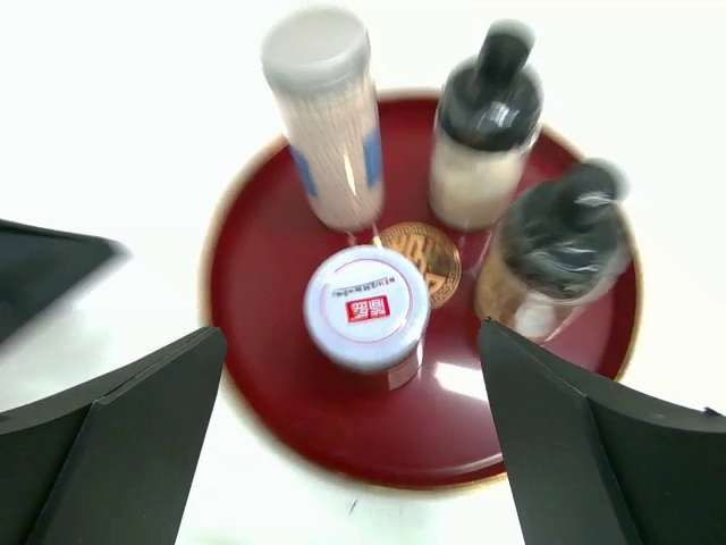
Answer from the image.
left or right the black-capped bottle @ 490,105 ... Right
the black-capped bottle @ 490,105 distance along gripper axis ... 0.138 metres
